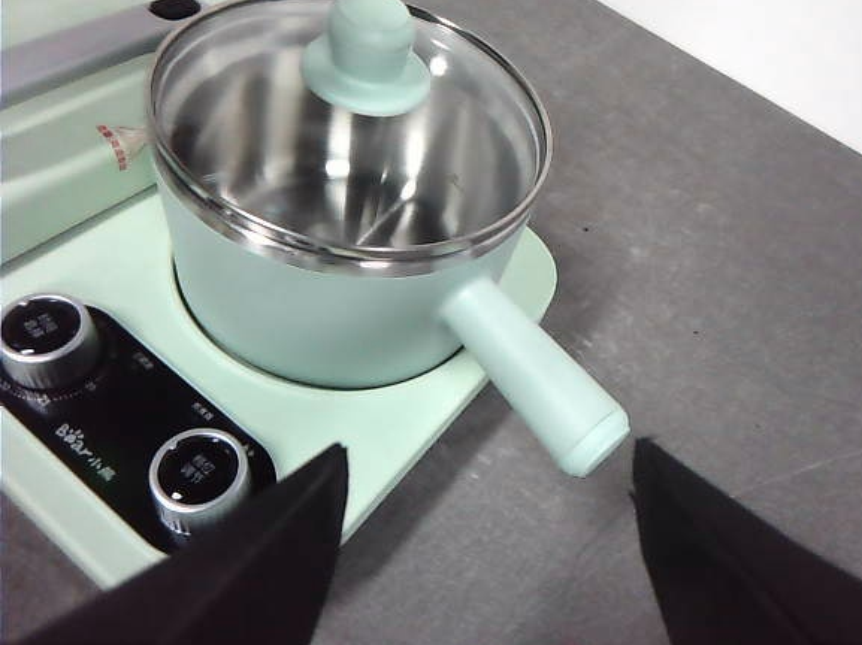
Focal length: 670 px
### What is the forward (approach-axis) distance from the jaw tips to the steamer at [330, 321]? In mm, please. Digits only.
129

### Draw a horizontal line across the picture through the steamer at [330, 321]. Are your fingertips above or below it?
below

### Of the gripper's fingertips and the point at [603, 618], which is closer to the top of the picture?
the gripper's fingertips

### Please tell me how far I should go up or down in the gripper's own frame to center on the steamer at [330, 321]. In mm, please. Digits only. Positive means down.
26

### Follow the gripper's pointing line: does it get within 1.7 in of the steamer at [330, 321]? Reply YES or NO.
NO

